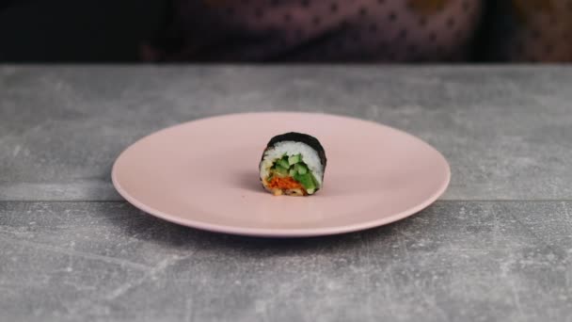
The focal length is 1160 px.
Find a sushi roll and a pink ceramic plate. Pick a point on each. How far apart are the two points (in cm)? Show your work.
Sushi roll: at (293, 165), depth ≈ 70.2 cm
Pink ceramic plate: at (239, 198), depth ≈ 69.7 cm
Difference in the image plane ≈ 3.8 cm
Depth difference = 70.2 − 69.7 = 0.5 cm
Straight-line distance = √(difference in the image plane² + depth difference²) = √(3.8² + 0.5²) = 3.8 cm
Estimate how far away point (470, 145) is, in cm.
84.4
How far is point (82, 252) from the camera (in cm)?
65.7
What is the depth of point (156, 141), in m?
0.770
